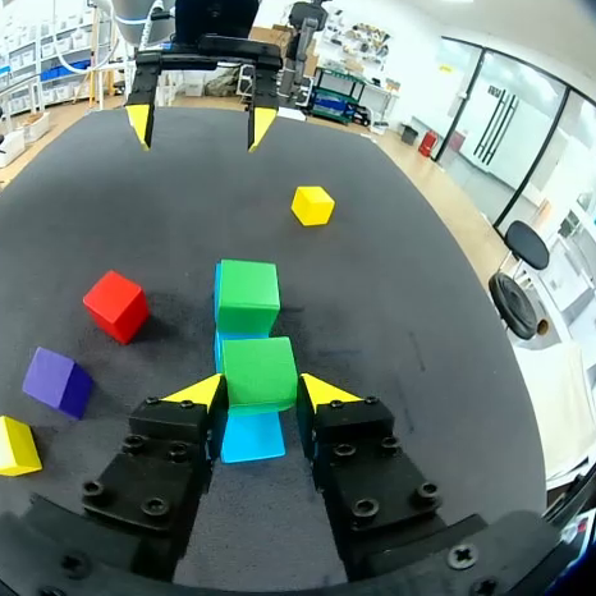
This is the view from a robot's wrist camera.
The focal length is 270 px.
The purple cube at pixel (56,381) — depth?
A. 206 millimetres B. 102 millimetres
B
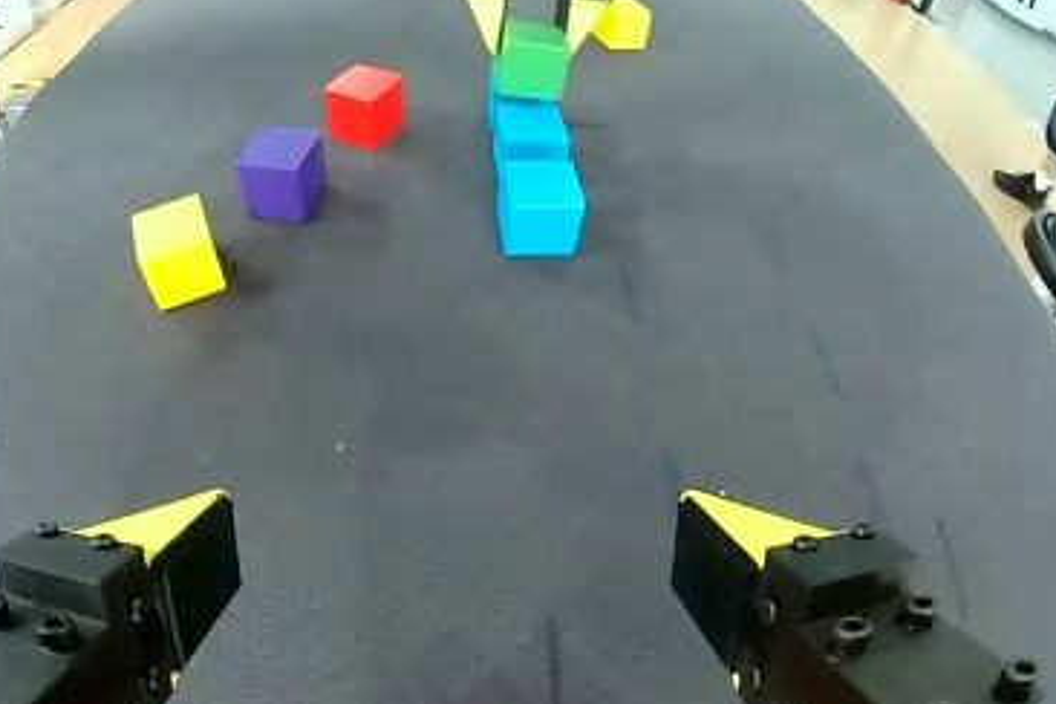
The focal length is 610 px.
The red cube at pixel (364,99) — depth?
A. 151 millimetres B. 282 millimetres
B
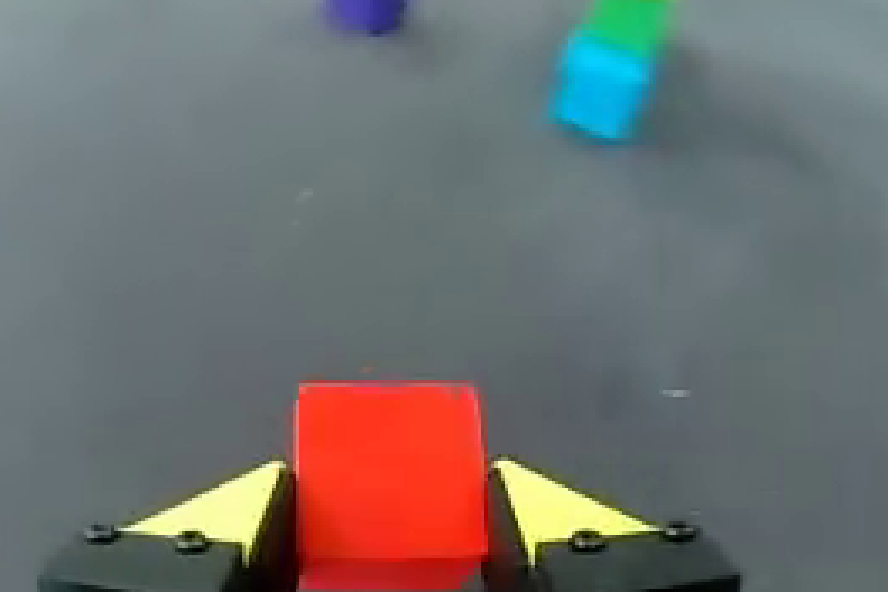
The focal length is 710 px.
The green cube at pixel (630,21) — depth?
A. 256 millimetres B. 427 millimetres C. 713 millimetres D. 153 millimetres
A
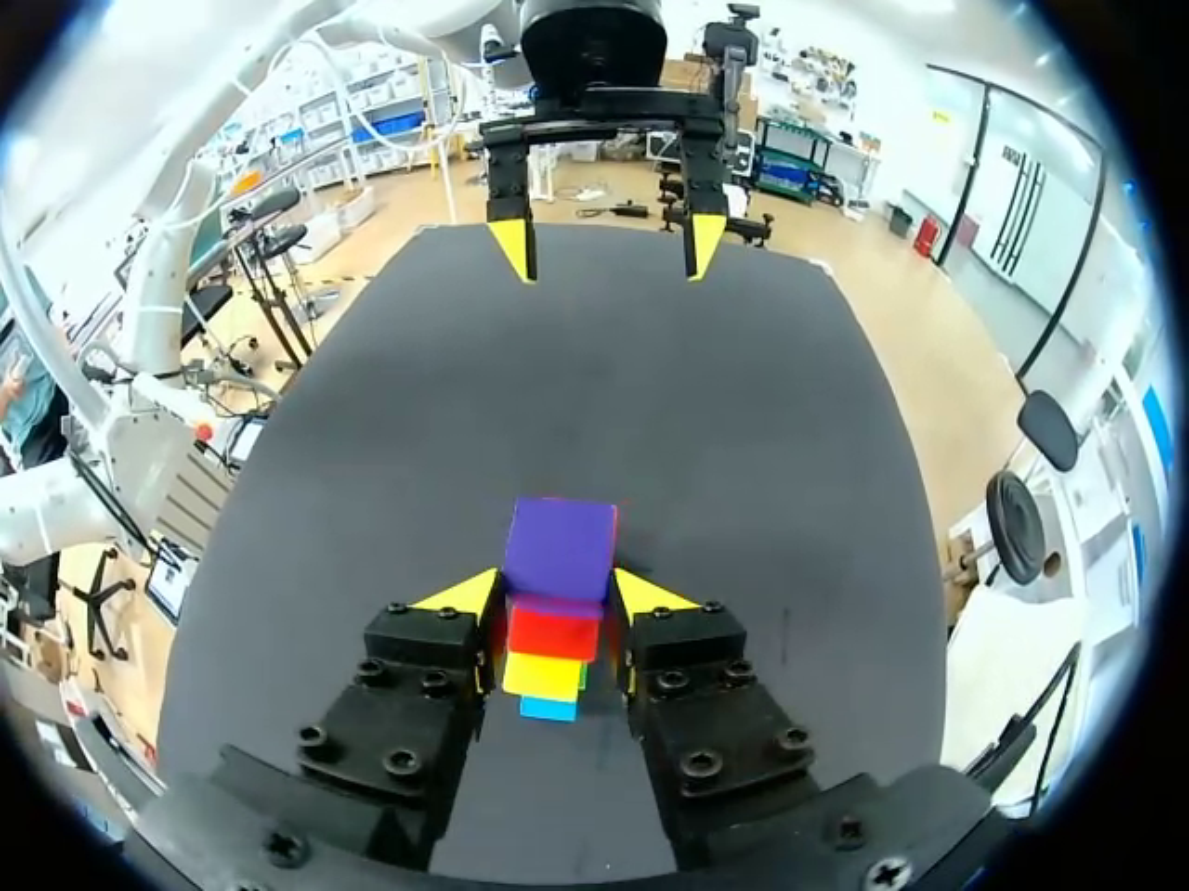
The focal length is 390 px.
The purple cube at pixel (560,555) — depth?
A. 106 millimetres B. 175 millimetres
A
